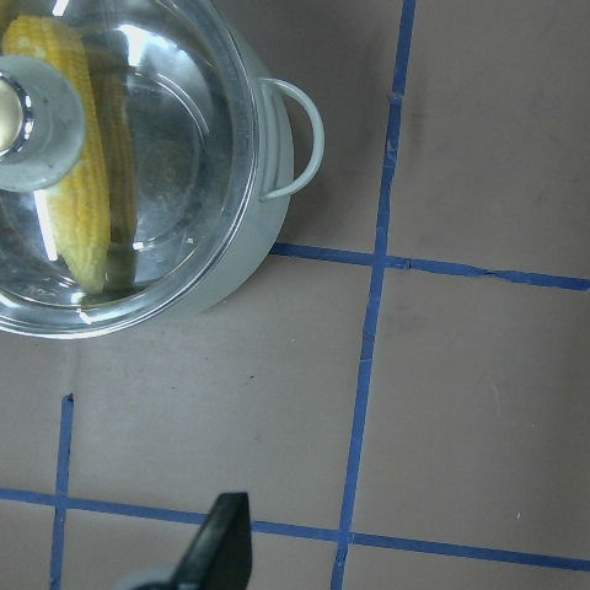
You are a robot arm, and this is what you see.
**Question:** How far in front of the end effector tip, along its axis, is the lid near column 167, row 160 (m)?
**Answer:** Roughly 0.279 meters.

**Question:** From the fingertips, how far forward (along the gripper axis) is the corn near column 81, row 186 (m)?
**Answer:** Roughly 0.235 meters.

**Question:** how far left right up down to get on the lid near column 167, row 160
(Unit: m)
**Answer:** Left 0.168 meters and up 0.128 meters.

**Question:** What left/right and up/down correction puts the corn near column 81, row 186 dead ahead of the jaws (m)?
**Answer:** Left 0.211 meters and up 0.105 meters.

